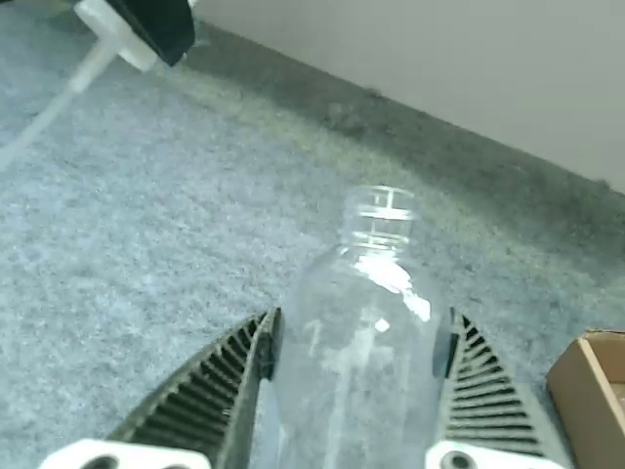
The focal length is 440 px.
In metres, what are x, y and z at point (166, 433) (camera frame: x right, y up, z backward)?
(-0.028, -0.035, -0.079)

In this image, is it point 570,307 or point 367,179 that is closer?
point 570,307

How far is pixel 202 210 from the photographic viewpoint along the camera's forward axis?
32.0 centimetres

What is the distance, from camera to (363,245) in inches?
4.34

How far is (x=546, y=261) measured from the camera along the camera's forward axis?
325mm

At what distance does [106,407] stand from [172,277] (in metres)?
0.08

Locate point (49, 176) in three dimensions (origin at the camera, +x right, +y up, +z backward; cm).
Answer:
(-20.3, 4.3, -32.6)

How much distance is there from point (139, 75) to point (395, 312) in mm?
441

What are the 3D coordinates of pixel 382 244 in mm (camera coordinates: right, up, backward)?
(15, -2, -110)

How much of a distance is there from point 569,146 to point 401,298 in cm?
37.9

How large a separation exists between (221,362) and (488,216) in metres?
0.30

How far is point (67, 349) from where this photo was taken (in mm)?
232

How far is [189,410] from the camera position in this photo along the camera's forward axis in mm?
85

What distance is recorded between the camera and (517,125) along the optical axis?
0.43 meters

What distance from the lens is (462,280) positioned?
0.30 metres

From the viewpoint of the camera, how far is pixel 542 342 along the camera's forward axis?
0.892 ft

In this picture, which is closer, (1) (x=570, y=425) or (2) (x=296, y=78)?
(1) (x=570, y=425)

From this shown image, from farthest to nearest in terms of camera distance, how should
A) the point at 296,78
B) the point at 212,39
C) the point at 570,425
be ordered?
the point at 212,39, the point at 296,78, the point at 570,425

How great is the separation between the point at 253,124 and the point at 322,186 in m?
0.10

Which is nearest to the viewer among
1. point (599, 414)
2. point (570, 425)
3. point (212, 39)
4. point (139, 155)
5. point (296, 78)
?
point (599, 414)

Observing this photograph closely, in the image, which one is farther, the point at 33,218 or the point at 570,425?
the point at 33,218

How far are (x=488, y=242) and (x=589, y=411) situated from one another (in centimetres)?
14.4

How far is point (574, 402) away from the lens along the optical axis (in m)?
0.22
